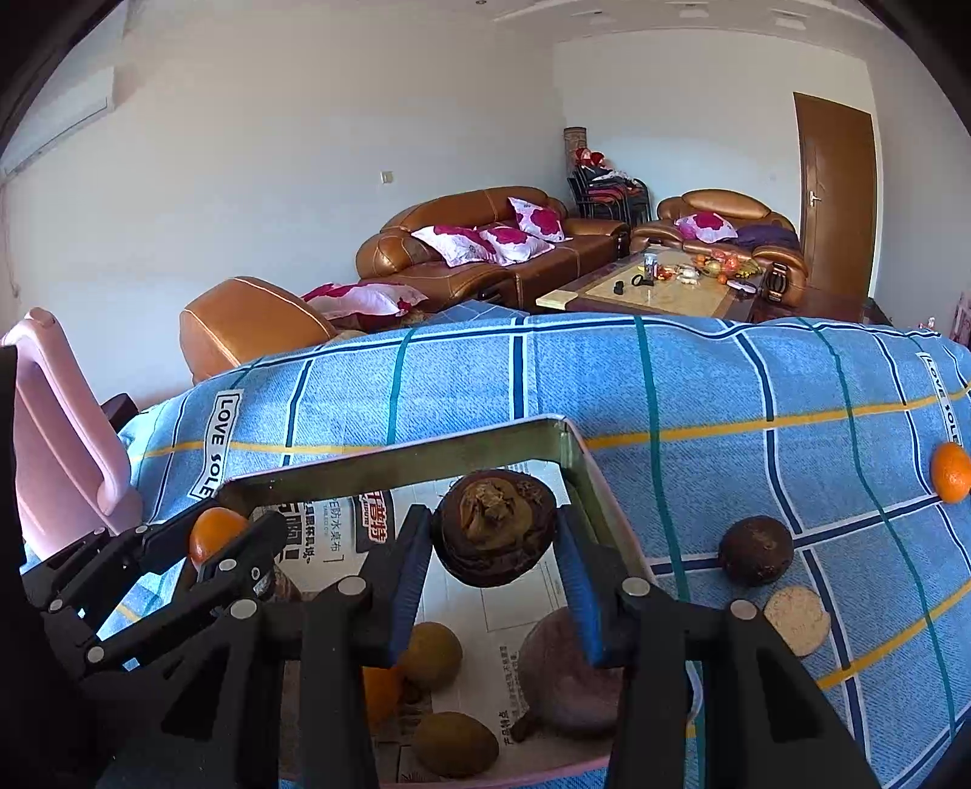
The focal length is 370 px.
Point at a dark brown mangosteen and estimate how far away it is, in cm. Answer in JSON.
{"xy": [495, 527], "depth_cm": 10.5}
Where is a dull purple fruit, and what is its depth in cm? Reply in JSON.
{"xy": [568, 674], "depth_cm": 8.3}
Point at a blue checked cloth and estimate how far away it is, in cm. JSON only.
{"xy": [698, 389], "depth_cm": 19.4}
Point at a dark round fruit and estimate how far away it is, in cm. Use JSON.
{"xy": [756, 550], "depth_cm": 12.4}
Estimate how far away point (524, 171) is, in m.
2.936
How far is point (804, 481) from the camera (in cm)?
16.4
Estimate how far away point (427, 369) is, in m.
0.233
